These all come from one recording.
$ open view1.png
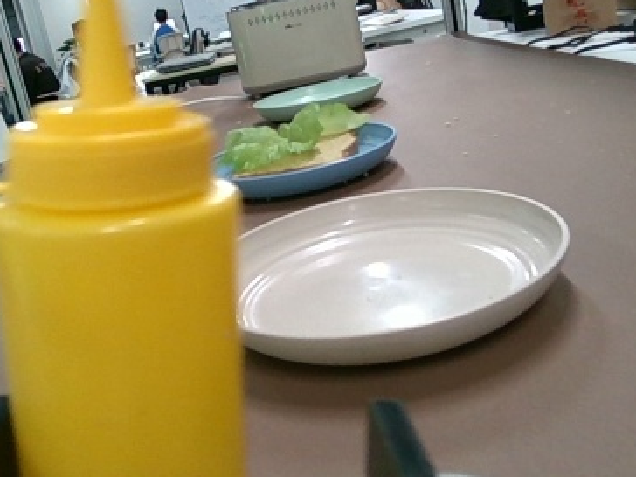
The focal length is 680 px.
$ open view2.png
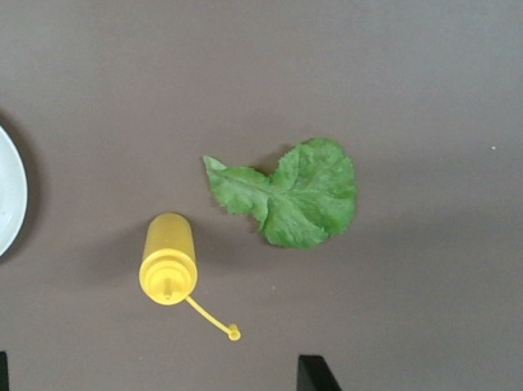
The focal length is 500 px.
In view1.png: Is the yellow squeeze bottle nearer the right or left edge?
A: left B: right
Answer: A
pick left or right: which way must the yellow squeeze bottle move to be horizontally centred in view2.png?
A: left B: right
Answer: B
